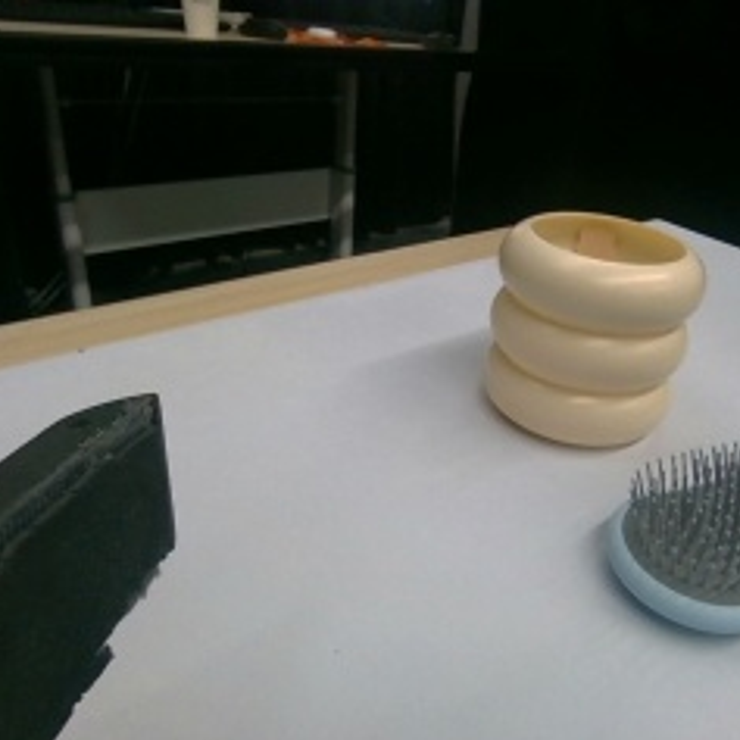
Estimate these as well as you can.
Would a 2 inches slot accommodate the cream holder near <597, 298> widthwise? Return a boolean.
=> False
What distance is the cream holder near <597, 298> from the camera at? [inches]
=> 11.9 inches
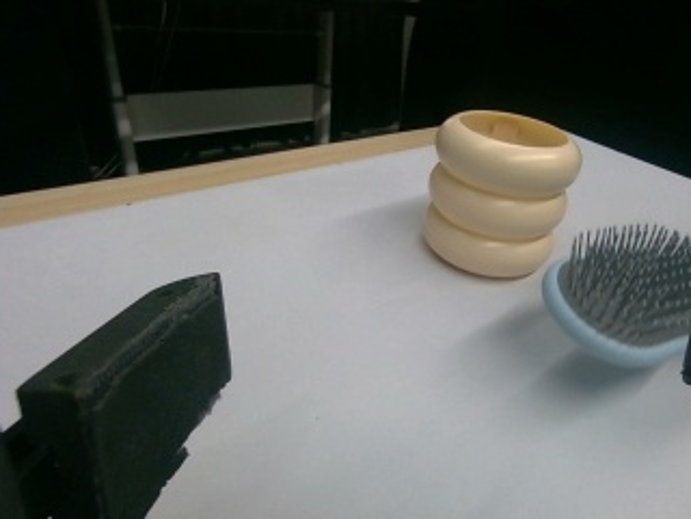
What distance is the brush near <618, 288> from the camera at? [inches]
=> 9.1 inches
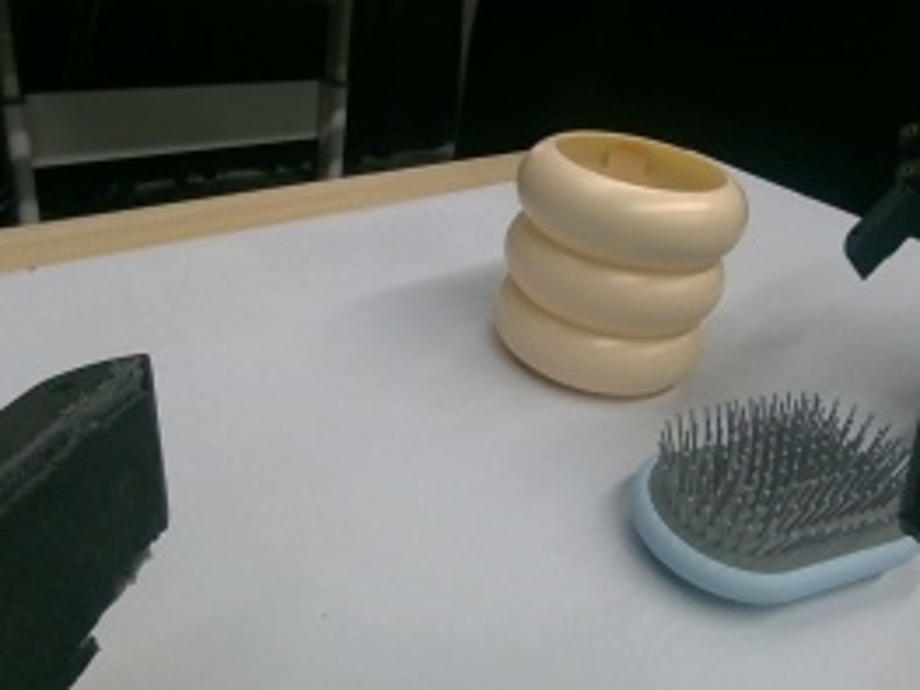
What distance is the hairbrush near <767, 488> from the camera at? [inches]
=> 10.4 inches
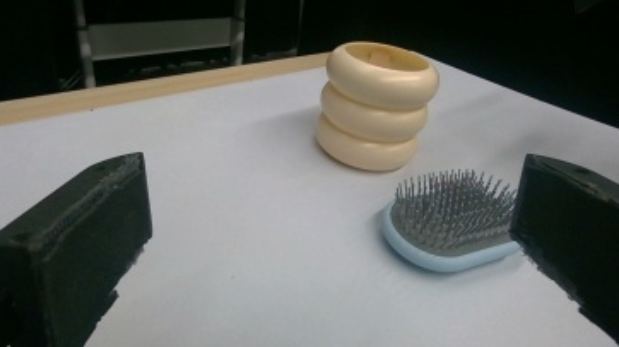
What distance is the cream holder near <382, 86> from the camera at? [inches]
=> 11.9 inches
